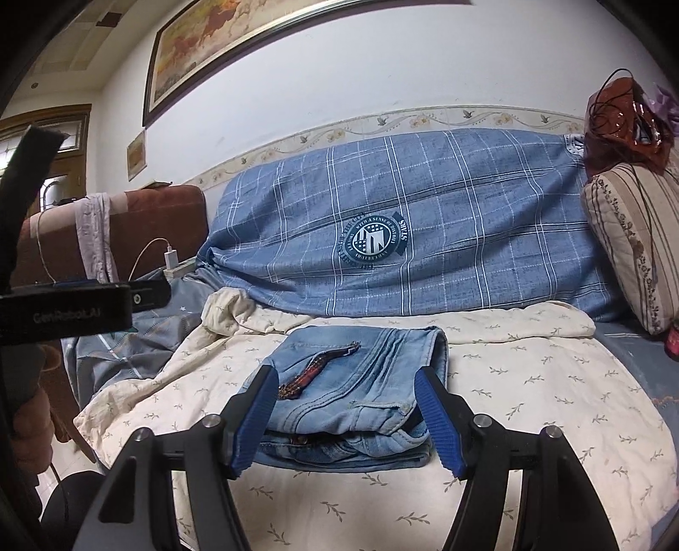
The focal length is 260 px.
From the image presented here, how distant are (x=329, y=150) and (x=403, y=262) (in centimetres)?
37.9

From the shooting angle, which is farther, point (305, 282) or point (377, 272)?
point (305, 282)

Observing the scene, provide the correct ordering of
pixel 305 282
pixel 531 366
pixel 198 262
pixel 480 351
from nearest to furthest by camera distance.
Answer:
pixel 531 366, pixel 480 351, pixel 305 282, pixel 198 262

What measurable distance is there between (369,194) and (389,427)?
51.6 centimetres

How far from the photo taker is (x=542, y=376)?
238mm

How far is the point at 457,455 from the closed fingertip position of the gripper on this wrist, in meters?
0.074

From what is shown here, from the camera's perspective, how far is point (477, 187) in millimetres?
479

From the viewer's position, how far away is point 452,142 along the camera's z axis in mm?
501

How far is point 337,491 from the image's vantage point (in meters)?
0.185

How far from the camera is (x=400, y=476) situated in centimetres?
19.0

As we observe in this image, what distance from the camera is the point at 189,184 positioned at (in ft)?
3.559

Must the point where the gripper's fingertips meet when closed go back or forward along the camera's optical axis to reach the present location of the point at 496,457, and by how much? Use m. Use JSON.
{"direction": "back", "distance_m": 0.072}

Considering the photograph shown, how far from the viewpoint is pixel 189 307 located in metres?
0.576

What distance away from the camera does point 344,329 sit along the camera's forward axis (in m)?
0.346

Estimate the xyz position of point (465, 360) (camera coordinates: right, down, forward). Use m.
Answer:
(0.170, 0.085, 0.330)

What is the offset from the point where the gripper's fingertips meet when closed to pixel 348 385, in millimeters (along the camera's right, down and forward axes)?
(3, 52, 127)

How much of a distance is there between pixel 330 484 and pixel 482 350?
274mm

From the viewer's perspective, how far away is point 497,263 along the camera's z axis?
0.456 meters

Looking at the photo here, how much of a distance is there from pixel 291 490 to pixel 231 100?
1.387 metres

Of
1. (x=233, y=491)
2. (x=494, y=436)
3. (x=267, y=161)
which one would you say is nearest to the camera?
(x=494, y=436)

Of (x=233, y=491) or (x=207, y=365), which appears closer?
(x=233, y=491)

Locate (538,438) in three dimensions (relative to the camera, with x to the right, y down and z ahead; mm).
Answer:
(69, 50, 64)

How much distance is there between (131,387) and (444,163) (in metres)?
0.776

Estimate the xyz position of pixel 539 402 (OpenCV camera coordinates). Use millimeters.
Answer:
(210, 111, 206)

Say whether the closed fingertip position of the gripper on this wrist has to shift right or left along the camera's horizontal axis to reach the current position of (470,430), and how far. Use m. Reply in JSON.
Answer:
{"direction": "right", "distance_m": 0.042}

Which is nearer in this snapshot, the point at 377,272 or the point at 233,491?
the point at 233,491

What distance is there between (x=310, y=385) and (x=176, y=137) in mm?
1555
